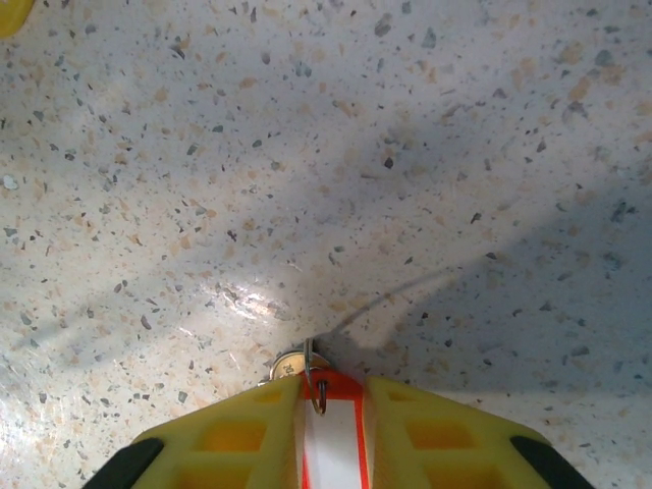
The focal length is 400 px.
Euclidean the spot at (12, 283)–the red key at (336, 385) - 9.6 cm
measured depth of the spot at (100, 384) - 11.3 cm
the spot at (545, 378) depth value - 8.9 cm
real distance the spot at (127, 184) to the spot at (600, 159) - 10.6 cm
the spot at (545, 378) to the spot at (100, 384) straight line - 11.7 cm
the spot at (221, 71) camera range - 8.9 cm
